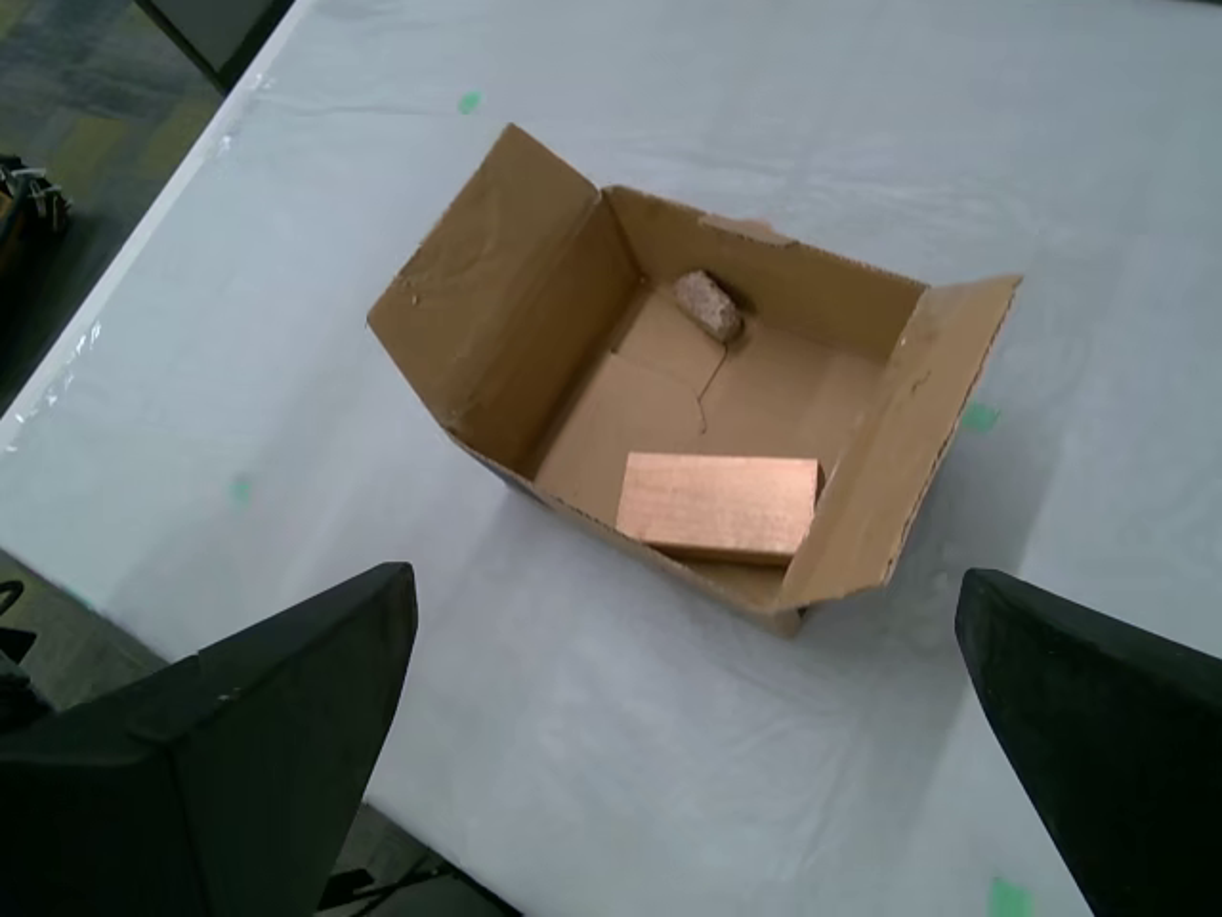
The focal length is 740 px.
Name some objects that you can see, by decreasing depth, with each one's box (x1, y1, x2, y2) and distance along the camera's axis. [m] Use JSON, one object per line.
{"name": "open cardboard box", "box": [369, 126, 1018, 634], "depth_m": 0.505}
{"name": "copper colored block", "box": [617, 453, 819, 565], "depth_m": 0.458}

